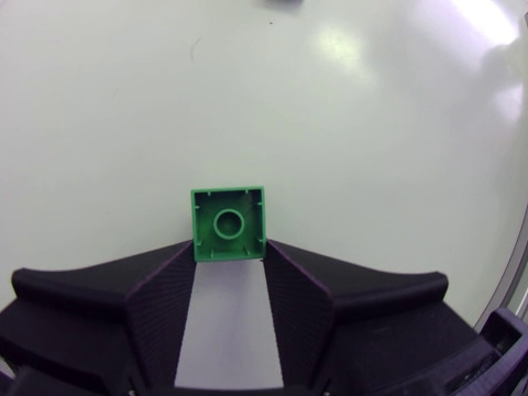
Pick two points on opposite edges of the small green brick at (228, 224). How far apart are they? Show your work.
Actual size ≈ 3.1 cm
Opposite edges: (226, 188), (230, 259)
Size in pixels = √((230 - 226)² + (259 - 188)²) = 71 px
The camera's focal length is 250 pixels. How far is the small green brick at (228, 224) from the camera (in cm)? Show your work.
Distance = focal length · actual size / size in pixels = 250 · 3.1 / 71 = 10.9 cm
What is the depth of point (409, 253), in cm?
12.0
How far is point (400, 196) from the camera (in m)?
0.125
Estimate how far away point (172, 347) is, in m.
0.067
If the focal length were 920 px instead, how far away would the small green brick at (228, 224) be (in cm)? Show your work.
Distance = focal length · actual size / size in pixels = 920 · 3.1 / 71 = 40.2 cm
